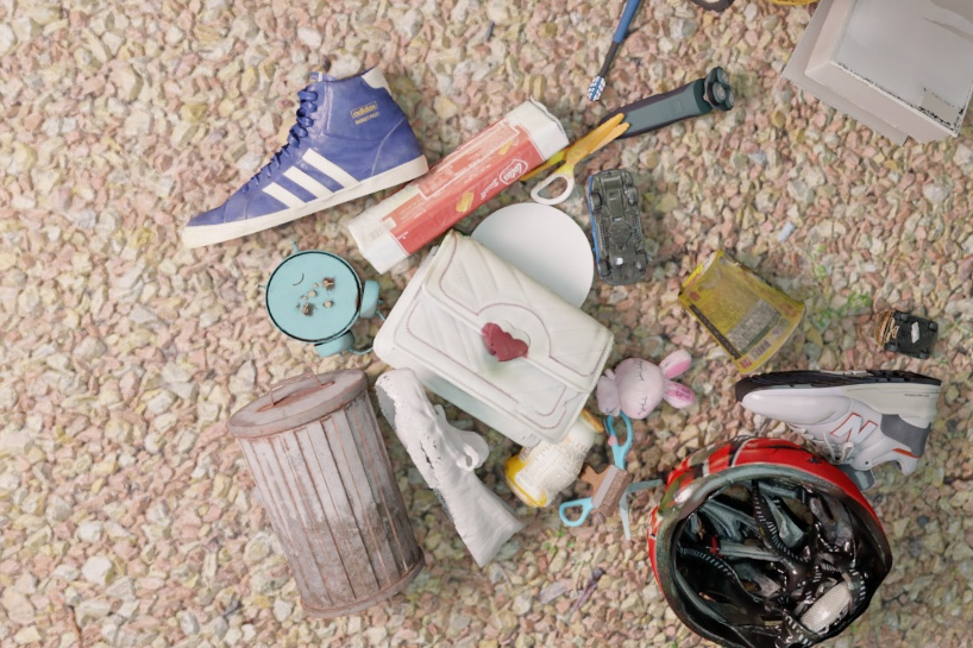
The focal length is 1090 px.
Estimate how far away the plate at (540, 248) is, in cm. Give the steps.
Edges: (480, 222), (588, 295)
Physical span parallel to the image plane: about 13.3 cm
Span in the image = sqrt((588 - 480)^2 + (295 - 222)^2) = 130 px
Distance = focal length * physical span / span in the image = 1090 * 13.3 / 130 = 111.5 cm
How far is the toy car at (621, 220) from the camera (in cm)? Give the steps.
Edges: (608, 169), (626, 285)
Physical span parallel to the image plane: about 11.9 cm
Span in the image = sqrt((626 - 608)^2 + (285 - 169)^2) = 117 px
Distance = focal length * physical span / span in the image = 1090 * 11.9 / 117 = 110.9 cm
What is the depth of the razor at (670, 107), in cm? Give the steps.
Edges: (621, 134), (732, 87)
Physical span parallel to the image plane: about 12.3 cm
Span in the image = sqrt((732 - 621)^2 + (134 - 87)^2) = 121 px
Distance = focal length * physical span / span in the image = 1090 * 12.3 / 121 = 110.8 cm
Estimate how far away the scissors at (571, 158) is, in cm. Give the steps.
Edges: (530, 194), (630, 124)
Physical span parallel to the image plane: about 12.3 cm
Span in the image = sqrt((630 - 530)^2 + (194 - 124)^2) = 122 px
Distance = focal length * physical span / span in the image = 1090 * 12.3 / 122 = 109.9 cm
